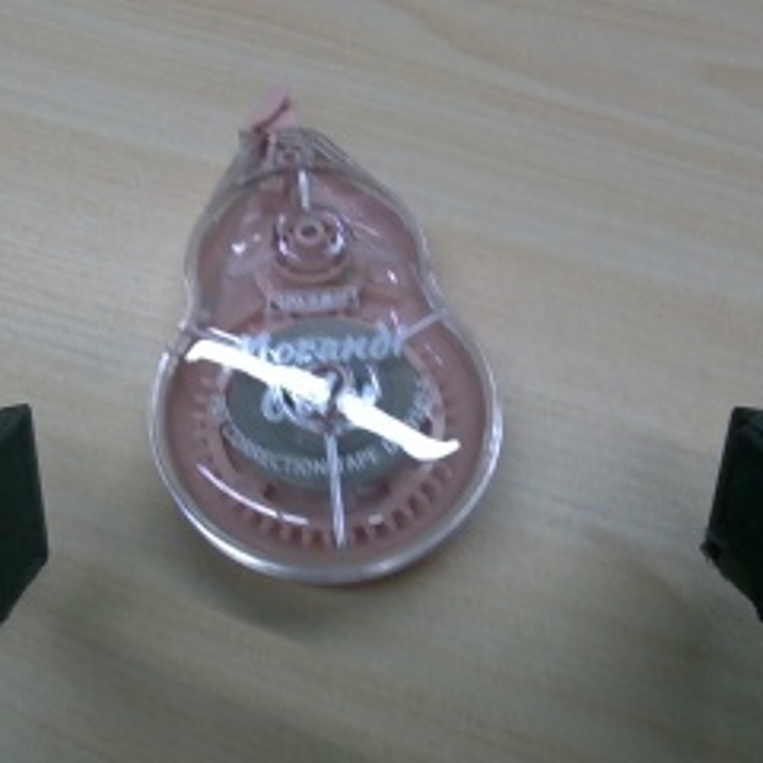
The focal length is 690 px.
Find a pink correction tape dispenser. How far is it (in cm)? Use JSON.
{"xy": [325, 418], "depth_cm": 10.4}
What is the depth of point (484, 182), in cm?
13.9
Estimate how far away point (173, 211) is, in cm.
13.6
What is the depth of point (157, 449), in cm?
10.6
